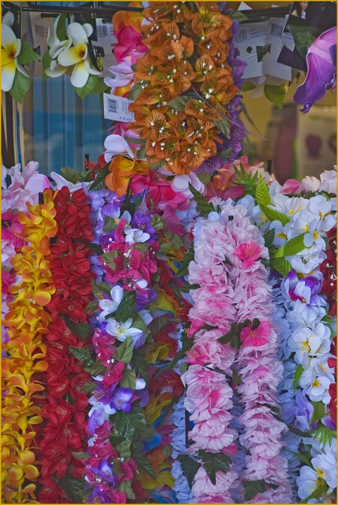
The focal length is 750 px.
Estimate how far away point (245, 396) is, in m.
0.906
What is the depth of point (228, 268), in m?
0.916
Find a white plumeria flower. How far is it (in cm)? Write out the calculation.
Pixel: (77, 56)
Endpoints: (73, 22), (81, 87)
Size in pixels = √((81 - 73)² + (87 - 22)²) = 65 px
Actual size ≈ 9.0 cm
Depth = focal length × actual size / size in pixels = 750 × 9.0 / 65 = 103.8 cm
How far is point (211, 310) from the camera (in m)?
0.899
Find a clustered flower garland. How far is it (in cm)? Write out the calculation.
Pixel: (62, 347)
Endpoints: (57, 502), (77, 189)
Size in pixels = √((77 - 57)² + (502 - 189)²) = 314 px
Actual size ≈ 40.8 cm
Depth = focal length × actual size / size in pixels = 750 × 40.8 / 314 = 97.5 cm
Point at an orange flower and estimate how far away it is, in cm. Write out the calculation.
Pixel: (123, 172)
Endpoints: (106, 186), (142, 161)
Size in pixels = √((142 - 106)² + (186 - 161)²) = 44 px
Actual size ≈ 5.7 cm
Depth = focal length × actual size / size in pixels = 750 × 5.7 / 44 = 97.2 cm
